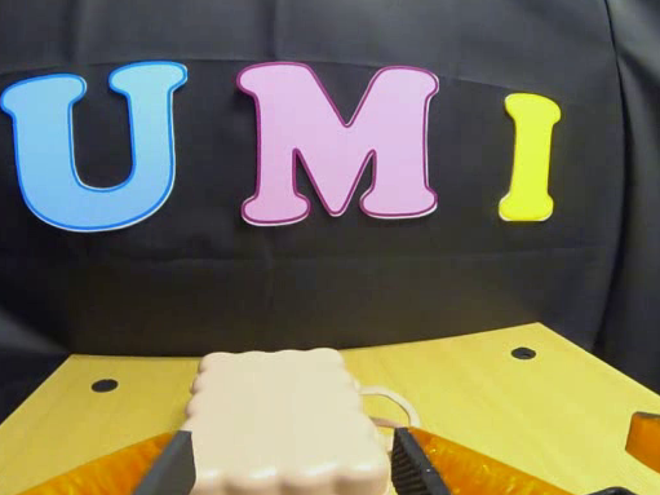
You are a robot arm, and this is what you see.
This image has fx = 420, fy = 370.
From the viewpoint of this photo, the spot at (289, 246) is 27.4 in away.
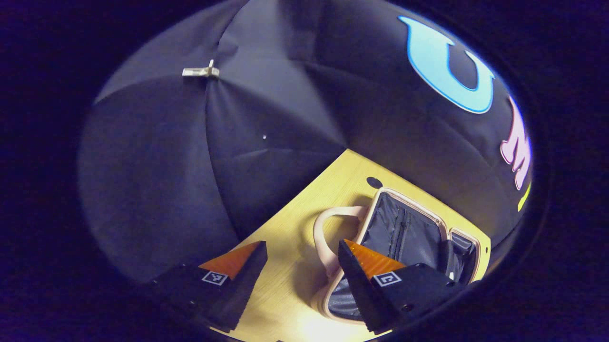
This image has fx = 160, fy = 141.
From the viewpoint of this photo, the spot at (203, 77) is 9.2 in away.
